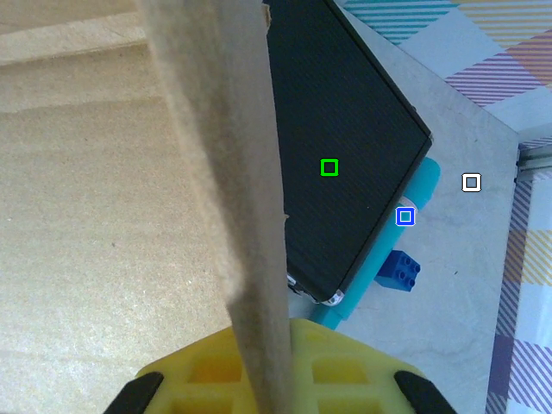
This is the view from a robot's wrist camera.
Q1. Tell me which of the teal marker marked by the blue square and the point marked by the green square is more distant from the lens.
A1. The teal marker marked by the blue square is deeper.

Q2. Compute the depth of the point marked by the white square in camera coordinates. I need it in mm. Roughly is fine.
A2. It's 468 millimeters away.

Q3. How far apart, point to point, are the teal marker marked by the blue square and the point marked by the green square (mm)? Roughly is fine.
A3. About 128 millimeters.

